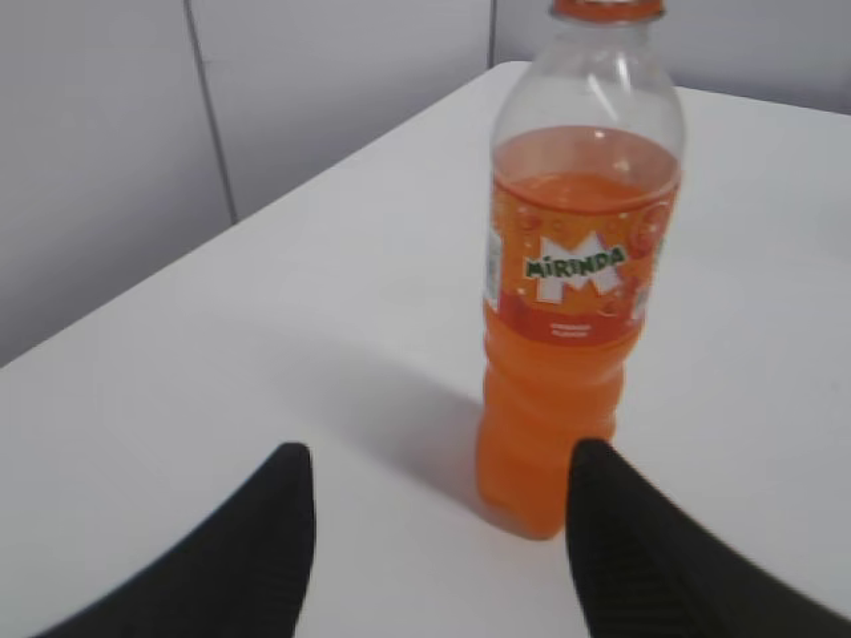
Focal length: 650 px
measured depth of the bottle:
203 mm
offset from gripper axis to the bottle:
56 mm to the right, 33 mm up
